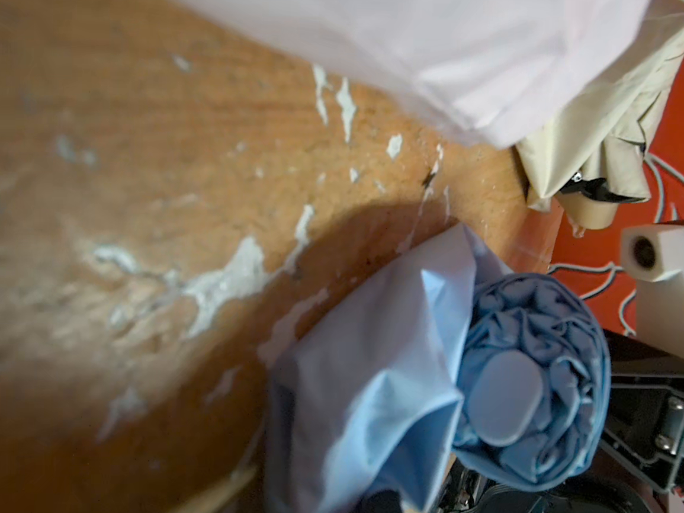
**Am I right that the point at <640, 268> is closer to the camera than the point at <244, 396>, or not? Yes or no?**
No.

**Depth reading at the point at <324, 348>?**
77 mm.

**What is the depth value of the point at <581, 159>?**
187 mm.

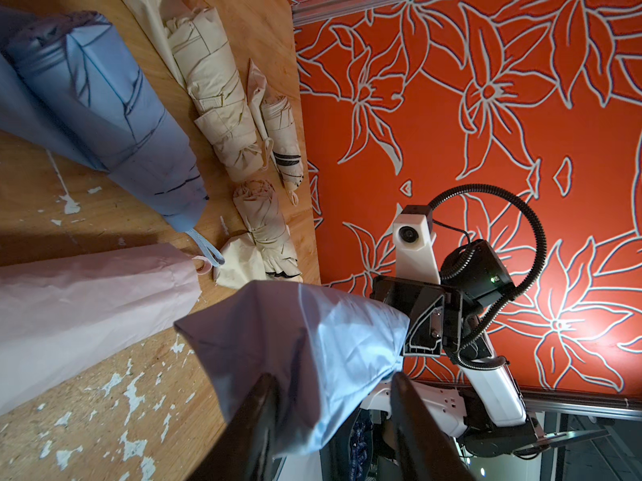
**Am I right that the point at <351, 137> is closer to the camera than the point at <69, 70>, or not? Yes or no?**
No.

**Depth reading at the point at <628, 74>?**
542 mm.

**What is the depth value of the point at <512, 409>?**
418 mm.

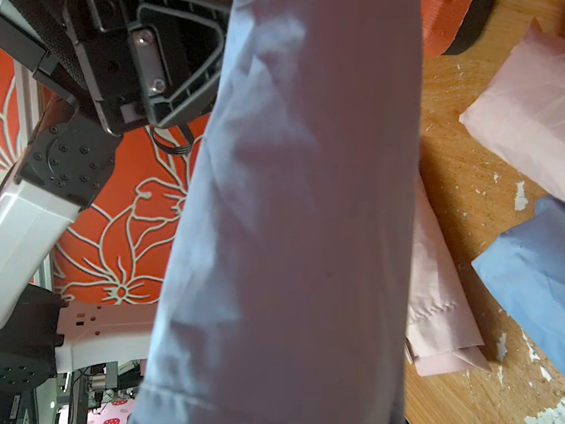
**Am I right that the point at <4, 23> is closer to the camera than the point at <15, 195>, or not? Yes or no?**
Yes.

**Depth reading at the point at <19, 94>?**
574 mm.

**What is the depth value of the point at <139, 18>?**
188 mm.

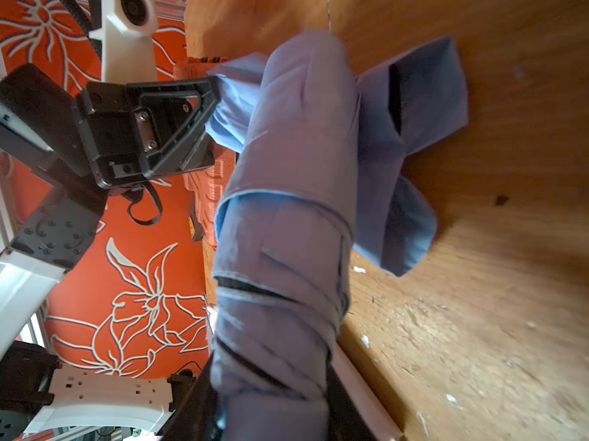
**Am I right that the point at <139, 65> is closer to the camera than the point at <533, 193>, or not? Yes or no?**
No.

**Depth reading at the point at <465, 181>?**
106 mm.

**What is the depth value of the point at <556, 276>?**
89 mm.

